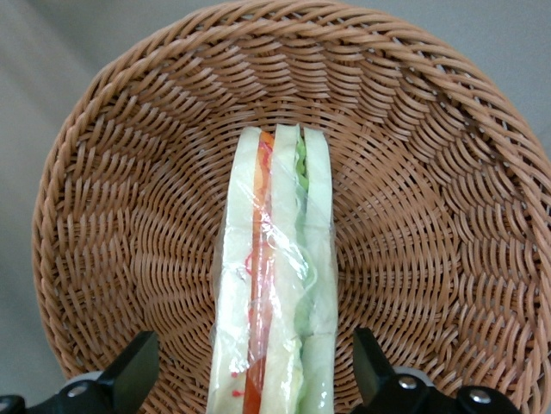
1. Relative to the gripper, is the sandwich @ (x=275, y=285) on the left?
No
